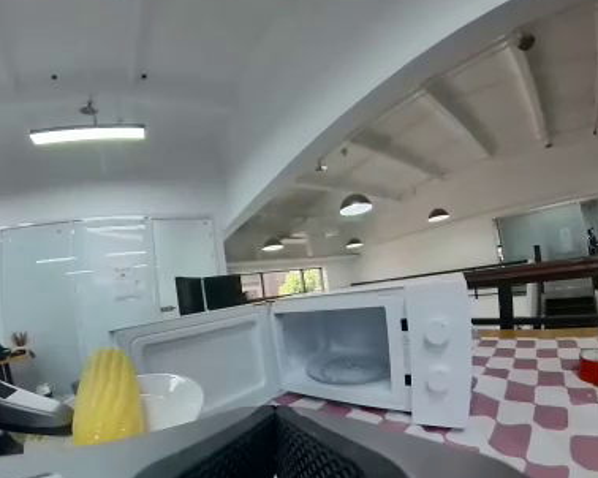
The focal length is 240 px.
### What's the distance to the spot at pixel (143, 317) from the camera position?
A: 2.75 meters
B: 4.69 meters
A

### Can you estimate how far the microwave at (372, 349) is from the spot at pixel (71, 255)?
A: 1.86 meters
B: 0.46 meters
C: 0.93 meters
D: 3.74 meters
D

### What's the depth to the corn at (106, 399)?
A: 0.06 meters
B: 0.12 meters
B

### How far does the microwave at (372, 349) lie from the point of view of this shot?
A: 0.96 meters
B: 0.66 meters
B

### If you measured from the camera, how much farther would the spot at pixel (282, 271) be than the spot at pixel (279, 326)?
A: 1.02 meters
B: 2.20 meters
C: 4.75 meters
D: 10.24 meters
C

